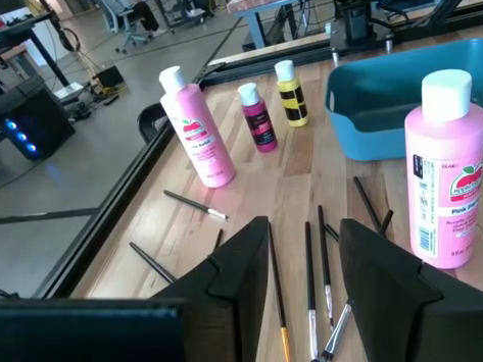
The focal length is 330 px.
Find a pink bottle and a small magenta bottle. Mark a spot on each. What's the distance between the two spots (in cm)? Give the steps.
Pink bottle: pixel (447, 123), depth ≈ 20.5 cm
Small magenta bottle: pixel (254, 108), depth ≈ 45.2 cm
Gap across the image ≈ 15.0 cm
Depth gap = 45.2 − 20.5 = 24.7 cm
Distance = √(gap across the image² + depth gap²) = √(15.0² + 24.7²) = 28.9 cm
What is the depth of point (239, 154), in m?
0.511
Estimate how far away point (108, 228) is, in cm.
44.9
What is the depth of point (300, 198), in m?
0.396
